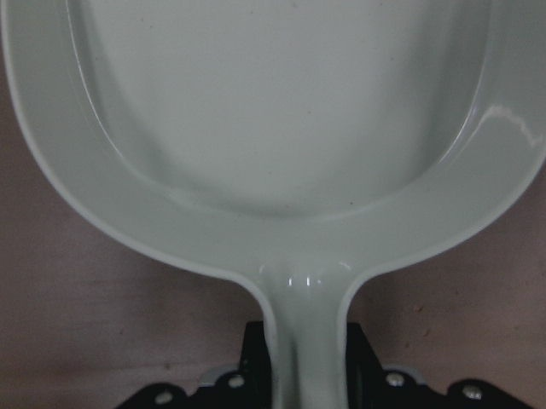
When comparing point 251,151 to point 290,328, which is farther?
point 251,151

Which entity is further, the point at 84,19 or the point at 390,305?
the point at 390,305

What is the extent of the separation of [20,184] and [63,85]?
0.239 ft

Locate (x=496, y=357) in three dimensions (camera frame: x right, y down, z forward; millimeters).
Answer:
(125, 86, 222)

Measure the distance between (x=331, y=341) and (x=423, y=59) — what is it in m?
0.144

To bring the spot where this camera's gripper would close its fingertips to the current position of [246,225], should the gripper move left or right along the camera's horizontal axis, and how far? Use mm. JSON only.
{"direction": "left", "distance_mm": 25}

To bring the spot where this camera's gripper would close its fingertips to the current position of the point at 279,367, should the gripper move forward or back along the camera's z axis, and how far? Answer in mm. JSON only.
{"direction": "back", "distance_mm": 30}

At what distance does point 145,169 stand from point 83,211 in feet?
0.174

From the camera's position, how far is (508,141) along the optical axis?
0.164m

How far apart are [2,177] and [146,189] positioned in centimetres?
8.8

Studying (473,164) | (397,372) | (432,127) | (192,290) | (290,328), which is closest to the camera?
(397,372)

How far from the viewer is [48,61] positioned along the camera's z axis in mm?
164

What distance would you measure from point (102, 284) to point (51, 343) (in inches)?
1.78

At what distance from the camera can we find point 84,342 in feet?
0.719

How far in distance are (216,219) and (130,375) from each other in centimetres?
10.8

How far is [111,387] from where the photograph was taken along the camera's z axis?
0.726 feet

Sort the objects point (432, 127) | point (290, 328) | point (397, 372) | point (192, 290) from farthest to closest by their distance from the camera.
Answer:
point (192, 290), point (432, 127), point (290, 328), point (397, 372)

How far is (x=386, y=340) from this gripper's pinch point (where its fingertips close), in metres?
0.081

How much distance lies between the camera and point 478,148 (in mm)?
177

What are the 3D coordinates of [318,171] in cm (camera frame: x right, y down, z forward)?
(2.2, -1.7, 20.0)

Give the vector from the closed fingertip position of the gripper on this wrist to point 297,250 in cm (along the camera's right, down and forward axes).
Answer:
(-0.2, -3.9, 0.4)

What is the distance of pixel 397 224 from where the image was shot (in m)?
0.169

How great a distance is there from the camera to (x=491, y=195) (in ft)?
0.502

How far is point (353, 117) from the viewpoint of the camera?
198 millimetres

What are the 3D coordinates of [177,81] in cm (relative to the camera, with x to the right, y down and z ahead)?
(-4.6, -5.9, 18.9)

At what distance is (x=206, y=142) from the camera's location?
19.4 centimetres

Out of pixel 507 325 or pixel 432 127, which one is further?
pixel 507 325
